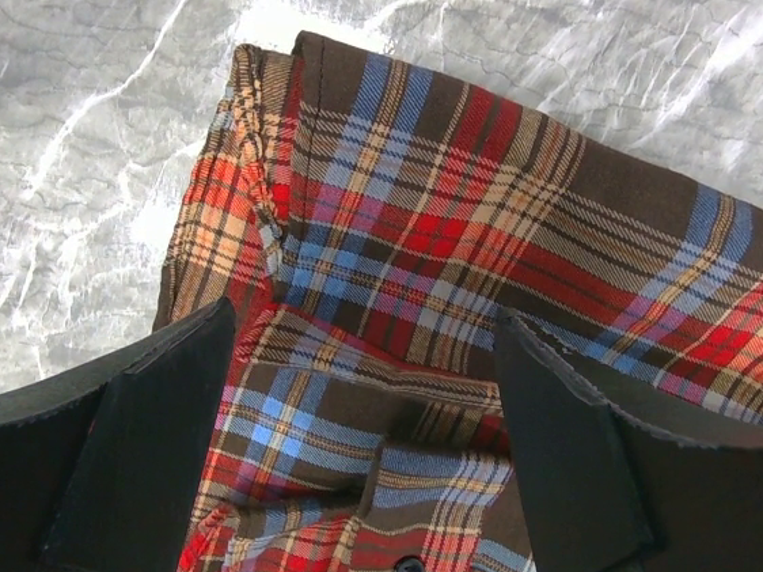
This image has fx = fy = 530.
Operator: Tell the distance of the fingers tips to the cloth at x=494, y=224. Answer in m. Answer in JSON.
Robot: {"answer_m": 0.058}
